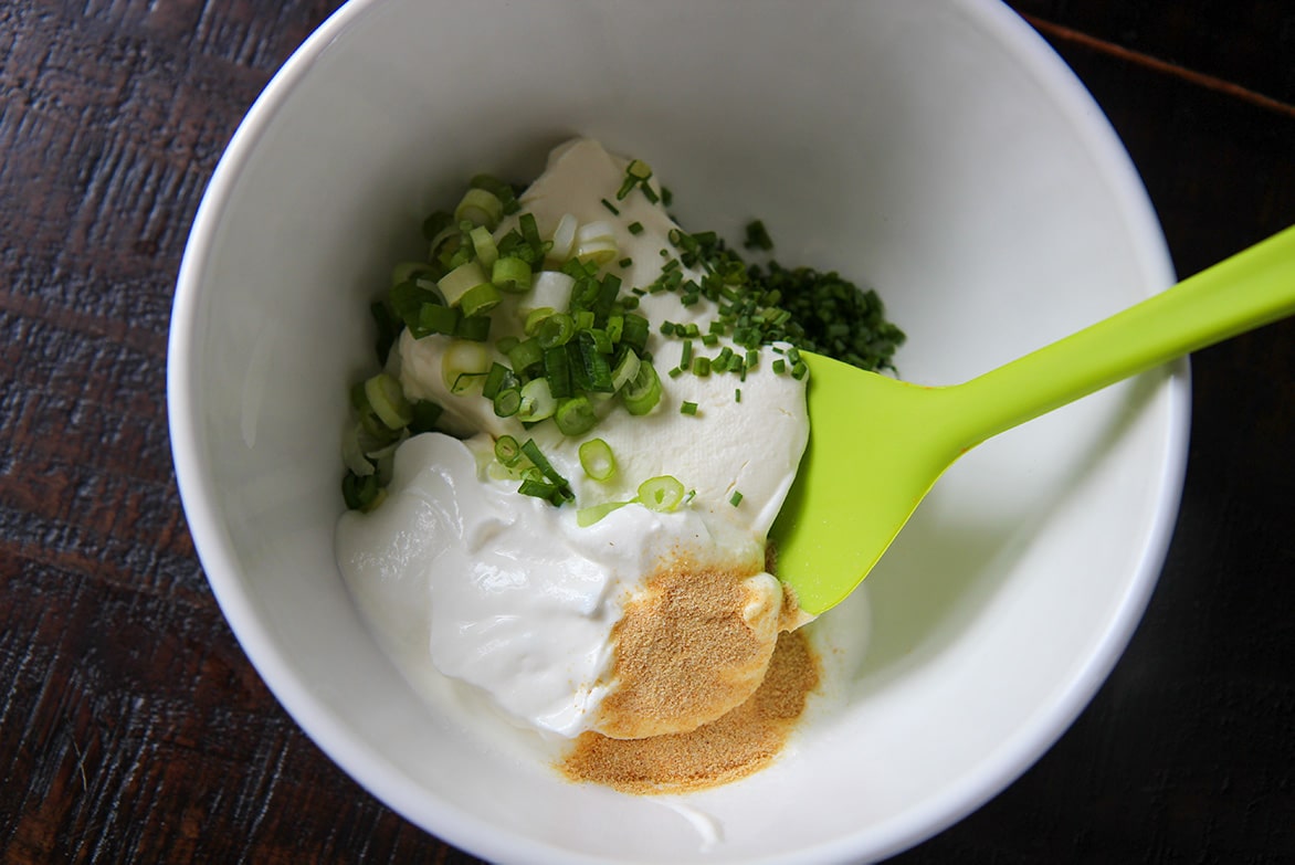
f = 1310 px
Q: Looking at this photo, what's the depth of the brown spice powder @ 709,739? Roughly is fine. Say it as you would aloud.
A: Thirty-one centimetres.
